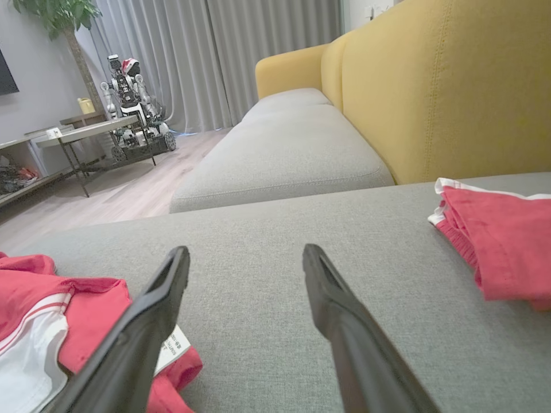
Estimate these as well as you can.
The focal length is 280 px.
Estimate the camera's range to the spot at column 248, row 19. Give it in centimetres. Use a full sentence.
From where the picture was taken, the spot at column 248, row 19 is about 308.3 centimetres away.

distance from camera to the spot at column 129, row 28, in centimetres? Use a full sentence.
The camera is separated from the spot at column 129, row 28 by 316.2 centimetres.

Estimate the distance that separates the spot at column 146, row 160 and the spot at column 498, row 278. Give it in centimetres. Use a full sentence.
The Euclidean distance from the spot at column 146, row 160 to the spot at column 498, row 278 measures 288.7 centimetres.

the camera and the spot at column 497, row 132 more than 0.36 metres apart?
yes

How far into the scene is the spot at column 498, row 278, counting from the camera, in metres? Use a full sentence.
The spot at column 498, row 278 sits 0.205 metres from the camera.

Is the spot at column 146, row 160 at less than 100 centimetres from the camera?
no

